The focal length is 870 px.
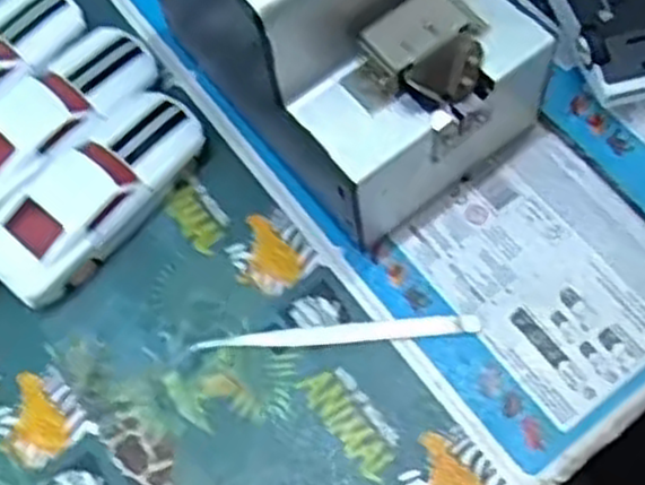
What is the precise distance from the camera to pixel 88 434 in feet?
1.423

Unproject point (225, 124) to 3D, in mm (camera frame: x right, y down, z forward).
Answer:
(-56, -68, 499)

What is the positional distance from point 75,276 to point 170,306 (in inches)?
2.06

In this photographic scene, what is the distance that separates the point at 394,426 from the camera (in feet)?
1.382

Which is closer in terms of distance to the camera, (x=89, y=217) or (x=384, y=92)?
(x=384, y=92)

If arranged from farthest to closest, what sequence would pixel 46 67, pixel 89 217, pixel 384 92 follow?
pixel 46 67, pixel 89 217, pixel 384 92

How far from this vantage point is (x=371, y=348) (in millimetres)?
437

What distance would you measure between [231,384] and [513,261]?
0.511 feet

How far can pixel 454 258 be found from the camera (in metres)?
0.452

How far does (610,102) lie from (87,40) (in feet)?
0.980

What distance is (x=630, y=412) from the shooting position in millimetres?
414

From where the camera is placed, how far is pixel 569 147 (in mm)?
471

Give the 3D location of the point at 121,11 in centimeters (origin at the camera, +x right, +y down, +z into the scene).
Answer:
(-12.7, -14.6, 54.4)

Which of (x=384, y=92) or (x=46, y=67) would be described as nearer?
(x=384, y=92)

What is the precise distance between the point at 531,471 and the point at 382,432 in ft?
0.231

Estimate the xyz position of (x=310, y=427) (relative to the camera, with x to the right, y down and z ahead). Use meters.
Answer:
(-0.006, 0.088, 0.424)

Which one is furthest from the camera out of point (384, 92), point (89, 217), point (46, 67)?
point (46, 67)

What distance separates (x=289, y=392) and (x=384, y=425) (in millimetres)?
49

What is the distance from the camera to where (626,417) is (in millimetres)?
413

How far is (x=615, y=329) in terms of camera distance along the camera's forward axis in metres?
0.429

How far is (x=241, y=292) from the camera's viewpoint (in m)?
0.455

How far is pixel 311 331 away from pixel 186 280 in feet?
0.236
